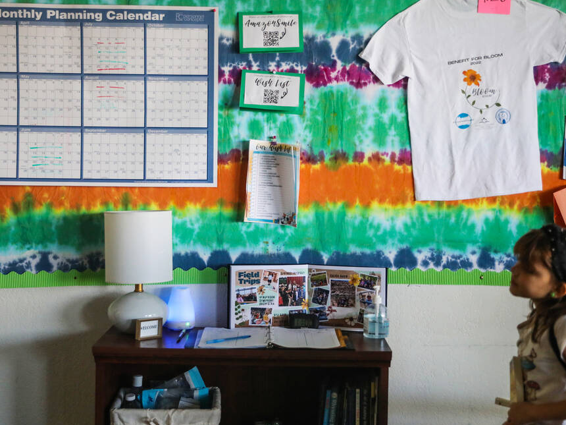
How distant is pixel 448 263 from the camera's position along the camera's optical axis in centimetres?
213

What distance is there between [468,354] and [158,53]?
1.57m

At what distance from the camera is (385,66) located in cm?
209

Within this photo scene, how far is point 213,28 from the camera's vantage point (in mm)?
2094

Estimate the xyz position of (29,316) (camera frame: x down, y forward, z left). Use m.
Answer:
(0.38, 2.15, 0.92)

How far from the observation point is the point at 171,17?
2088 mm

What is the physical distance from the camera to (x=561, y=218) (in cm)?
209

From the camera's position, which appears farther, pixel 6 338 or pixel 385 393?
pixel 6 338

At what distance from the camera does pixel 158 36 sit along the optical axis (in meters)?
2.09

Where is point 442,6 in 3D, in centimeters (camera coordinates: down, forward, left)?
(-74, 209, -58)

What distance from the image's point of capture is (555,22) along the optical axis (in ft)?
6.83

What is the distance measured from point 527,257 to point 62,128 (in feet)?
5.23

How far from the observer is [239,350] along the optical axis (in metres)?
1.81

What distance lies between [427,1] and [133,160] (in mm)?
1203

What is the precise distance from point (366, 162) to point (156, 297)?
0.88 meters

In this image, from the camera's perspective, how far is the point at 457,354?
2.16 m

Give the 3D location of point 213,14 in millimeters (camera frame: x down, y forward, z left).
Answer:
(-711, 2092, 249)

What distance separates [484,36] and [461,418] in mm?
1397

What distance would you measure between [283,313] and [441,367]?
0.62 meters
